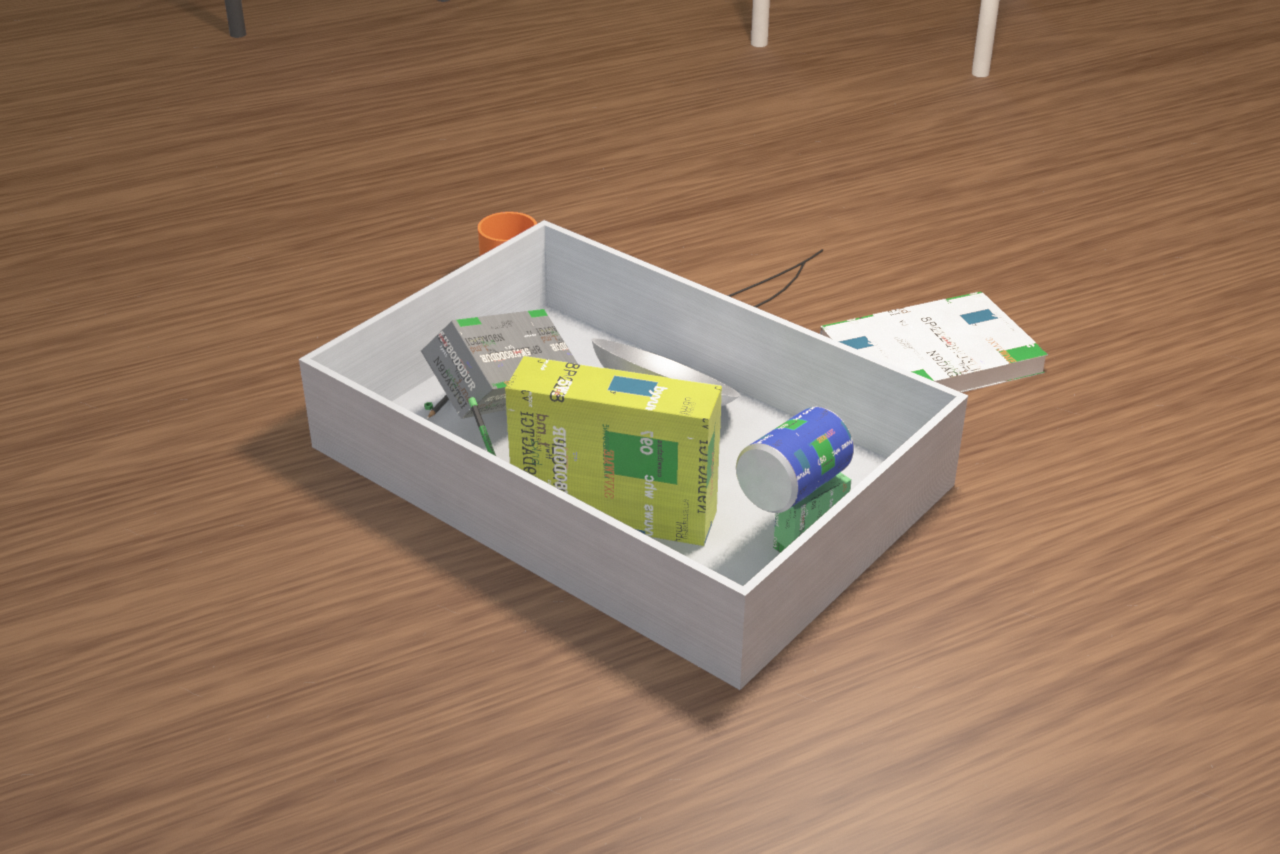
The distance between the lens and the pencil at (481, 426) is 1.68 m.
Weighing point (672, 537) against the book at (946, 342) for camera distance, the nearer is point (672, 537).
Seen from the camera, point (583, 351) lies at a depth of 1.94 m.
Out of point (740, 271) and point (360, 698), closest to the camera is point (360, 698).
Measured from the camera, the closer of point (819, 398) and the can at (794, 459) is the can at (794, 459).
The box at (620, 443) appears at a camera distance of 1.60 m.
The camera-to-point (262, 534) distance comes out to 1.67 m.
